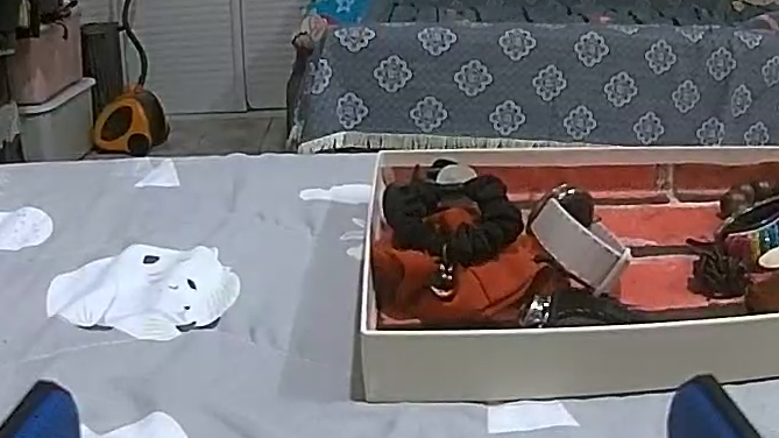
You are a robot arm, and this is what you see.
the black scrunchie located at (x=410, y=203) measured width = 6.5cm
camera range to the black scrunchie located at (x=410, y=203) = 34.9cm
